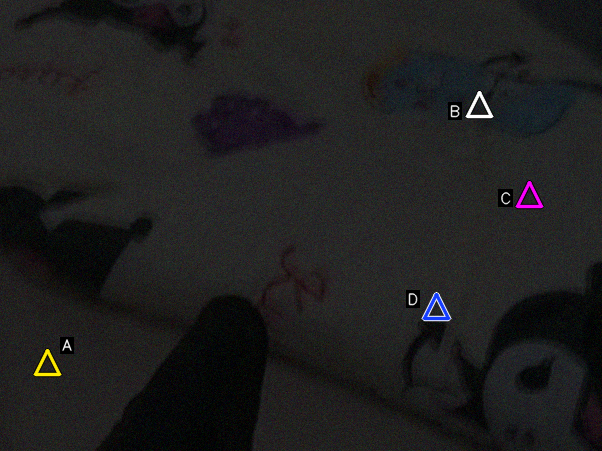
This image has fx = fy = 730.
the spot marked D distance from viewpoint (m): 0.462
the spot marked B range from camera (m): 0.718
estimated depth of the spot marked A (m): 0.553
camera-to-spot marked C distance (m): 0.517
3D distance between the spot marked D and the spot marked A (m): 0.295
